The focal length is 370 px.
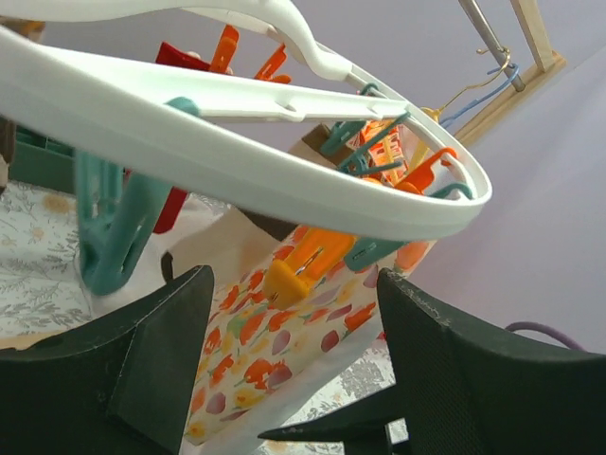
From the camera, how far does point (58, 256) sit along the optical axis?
0.536 metres

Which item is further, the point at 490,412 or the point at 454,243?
the point at 454,243

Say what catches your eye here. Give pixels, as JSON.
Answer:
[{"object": "teal clip", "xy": [115, 228]}, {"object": "orange clip", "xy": [303, 266]}]

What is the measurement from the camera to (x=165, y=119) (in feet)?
0.302

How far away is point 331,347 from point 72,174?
19.56 inches

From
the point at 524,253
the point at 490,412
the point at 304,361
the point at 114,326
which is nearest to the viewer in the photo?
the point at 490,412

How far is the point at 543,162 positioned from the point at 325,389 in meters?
0.748

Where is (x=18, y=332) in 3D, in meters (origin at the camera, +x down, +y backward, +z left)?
(0.123, -0.445, 0.337)

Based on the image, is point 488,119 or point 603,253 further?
point 603,253

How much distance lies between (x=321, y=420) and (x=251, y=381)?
126 mm

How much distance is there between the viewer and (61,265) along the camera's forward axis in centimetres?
52.9

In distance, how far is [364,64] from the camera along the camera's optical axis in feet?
2.616

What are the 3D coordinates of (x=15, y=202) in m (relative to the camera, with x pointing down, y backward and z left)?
(-0.042, -0.542, 0.414)

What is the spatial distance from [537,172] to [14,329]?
107.6 centimetres

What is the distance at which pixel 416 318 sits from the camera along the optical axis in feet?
0.334

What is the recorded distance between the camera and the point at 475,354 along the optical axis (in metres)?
0.069

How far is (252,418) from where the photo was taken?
0.387m

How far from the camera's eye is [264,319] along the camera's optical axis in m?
0.403
